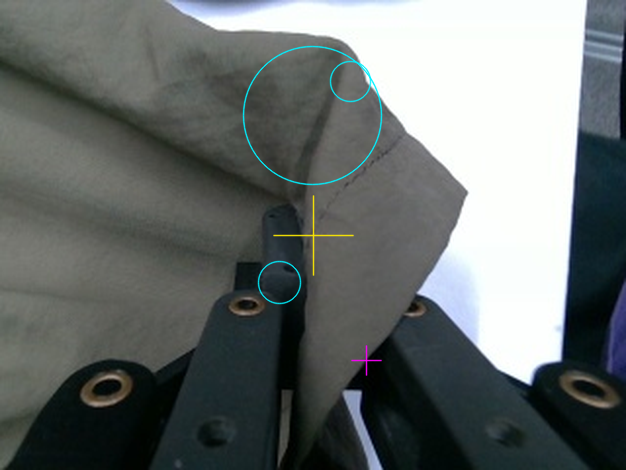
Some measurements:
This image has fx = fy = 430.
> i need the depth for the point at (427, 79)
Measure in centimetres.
approximately 16.6 cm
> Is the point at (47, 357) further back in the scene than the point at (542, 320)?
no
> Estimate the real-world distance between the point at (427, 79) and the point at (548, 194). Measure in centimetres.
approximately 6.0 cm
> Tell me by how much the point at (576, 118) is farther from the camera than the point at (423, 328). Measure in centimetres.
approximately 8.7 cm
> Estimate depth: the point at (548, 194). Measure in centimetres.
approximately 14.7 cm
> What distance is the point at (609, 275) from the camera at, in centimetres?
approximately 21.6 cm
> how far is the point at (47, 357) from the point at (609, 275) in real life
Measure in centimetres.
approximately 23.9 cm
